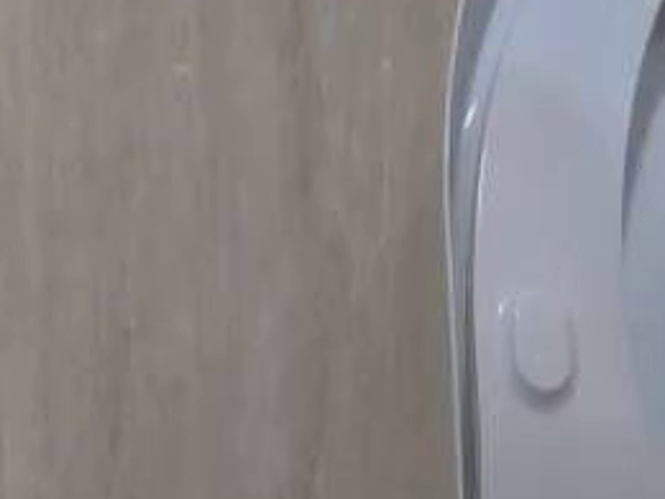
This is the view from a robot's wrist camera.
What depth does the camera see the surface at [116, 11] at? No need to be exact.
0.75 metres
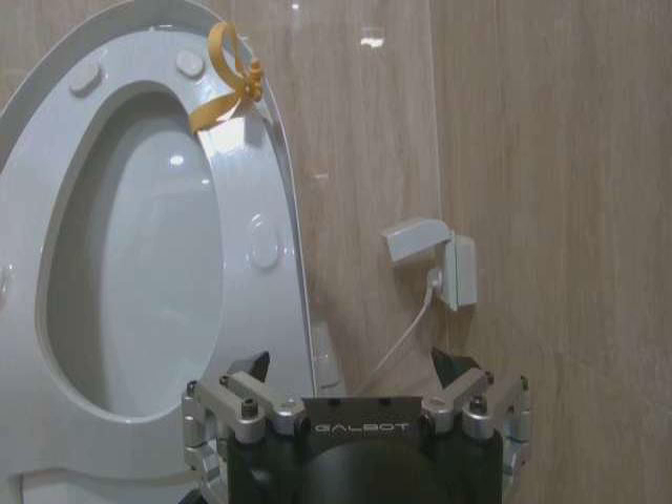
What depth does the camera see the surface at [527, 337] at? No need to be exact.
0.46 metres
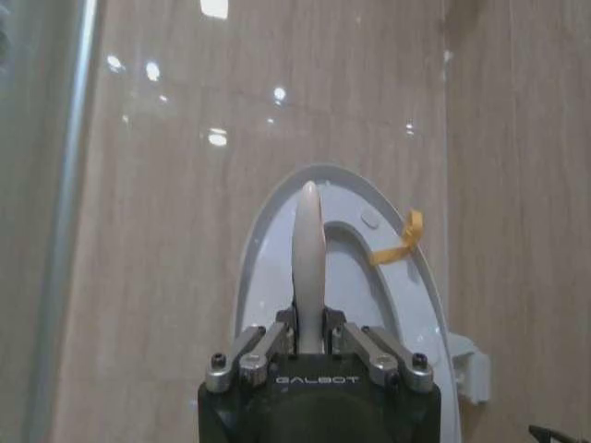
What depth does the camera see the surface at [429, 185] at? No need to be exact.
1.00 metres
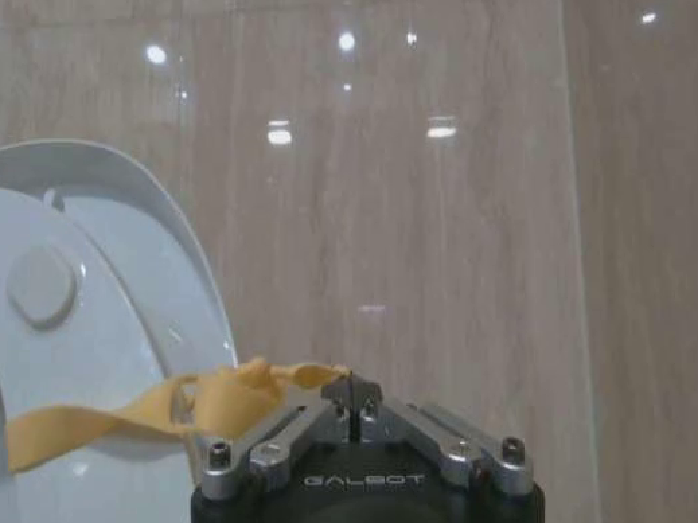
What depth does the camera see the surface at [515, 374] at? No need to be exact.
0.57 metres
